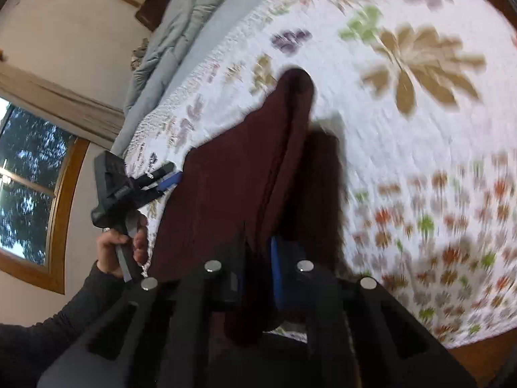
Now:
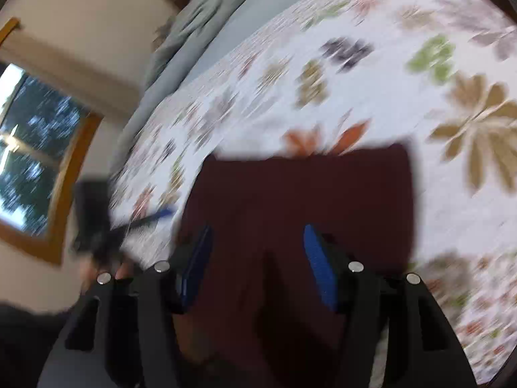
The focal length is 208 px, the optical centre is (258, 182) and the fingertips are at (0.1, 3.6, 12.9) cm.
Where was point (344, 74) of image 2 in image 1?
[290, 58]
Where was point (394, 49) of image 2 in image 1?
[332, 27]
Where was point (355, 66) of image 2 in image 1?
[299, 49]
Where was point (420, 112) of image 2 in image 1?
[353, 67]
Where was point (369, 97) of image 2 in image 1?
[310, 69]
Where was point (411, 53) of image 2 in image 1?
[346, 25]
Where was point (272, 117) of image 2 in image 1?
[234, 108]
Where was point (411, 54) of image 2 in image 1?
[345, 26]
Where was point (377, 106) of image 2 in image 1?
[317, 73]
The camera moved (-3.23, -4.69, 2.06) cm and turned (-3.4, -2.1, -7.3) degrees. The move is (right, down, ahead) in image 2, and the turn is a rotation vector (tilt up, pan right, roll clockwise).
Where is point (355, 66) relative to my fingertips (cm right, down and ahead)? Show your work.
Match in image 1: (299, 49)
Lens distortion: too large to triangulate
Depth ≈ 21.3 cm
Right of the camera ≈ 12.3 cm
Down from the camera ≈ -14.7 cm
Offset = (right, down, depth) - fingertips = (12.3, -14.7, 21.3) - (0.1, 3.6, 12.9) = (12.2, -18.3, 8.4) cm
Between the fingers? no
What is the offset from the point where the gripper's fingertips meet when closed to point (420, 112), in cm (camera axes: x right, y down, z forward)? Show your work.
Match in image 1: (353, 67)
Lens distortion: significant, but it mostly cancels in the depth
Corrected for the turn = (353, 67) rotated by (3.4, 2.1, 7.3) degrees = (381, 62)
Parallax in y = 62 - 112 = -50 px
Pixels from centre = 62 - 182 = -120 px
Depth = (focal length × move down - pixels from centre × move ahead) / parallax = (208 × (-4.69) - (-120) × 2.06) / (-50) = (-975.52 - (-247.2)) / (-50) = -728.32 / (-50) = 14.6 cm
Right of the camera ≈ 15.5 cm
Down from the camera ≈ -6.7 cm
Offset = (right, down, depth) - fingertips = (15.5, -6.7, 14.6) - (0.1, 3.6, 12.9) = (15.4, -10.3, 1.7) cm
Between the fingers? no
